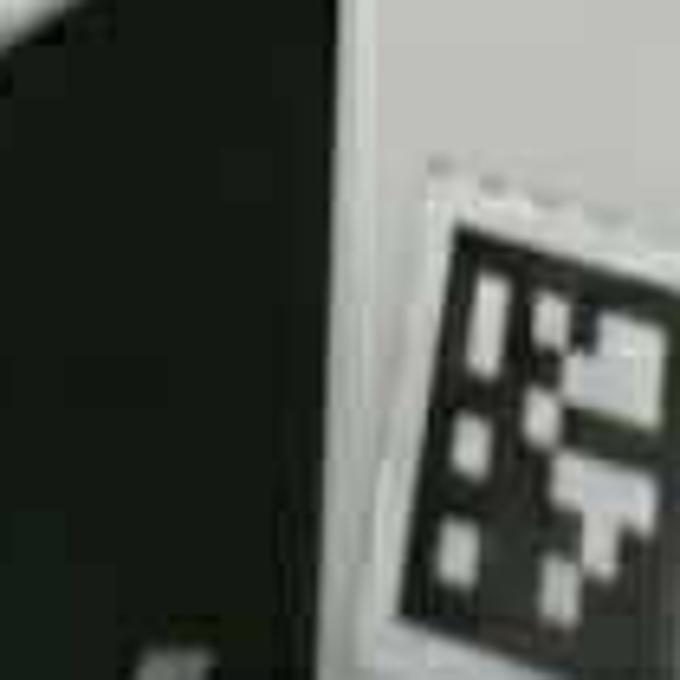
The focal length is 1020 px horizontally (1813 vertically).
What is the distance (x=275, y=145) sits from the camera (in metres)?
0.21

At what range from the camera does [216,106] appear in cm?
21.7

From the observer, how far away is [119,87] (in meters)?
0.22

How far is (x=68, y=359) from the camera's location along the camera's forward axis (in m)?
0.21

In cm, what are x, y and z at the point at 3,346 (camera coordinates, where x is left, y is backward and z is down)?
(6.5, -21.3, 0.0)

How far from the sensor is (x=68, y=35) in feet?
0.74

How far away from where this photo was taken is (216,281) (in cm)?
20.9

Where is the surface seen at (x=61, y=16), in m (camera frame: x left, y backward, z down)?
(0.059, -0.228, -0.039)

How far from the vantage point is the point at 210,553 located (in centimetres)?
19.7

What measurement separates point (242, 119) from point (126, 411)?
0.04 m

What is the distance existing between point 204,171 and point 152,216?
0.44 inches

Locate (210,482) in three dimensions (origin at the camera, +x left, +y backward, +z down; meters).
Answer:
(0.024, -0.200, 0.015)

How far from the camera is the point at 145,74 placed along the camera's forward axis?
0.726 feet

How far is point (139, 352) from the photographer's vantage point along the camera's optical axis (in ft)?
0.68
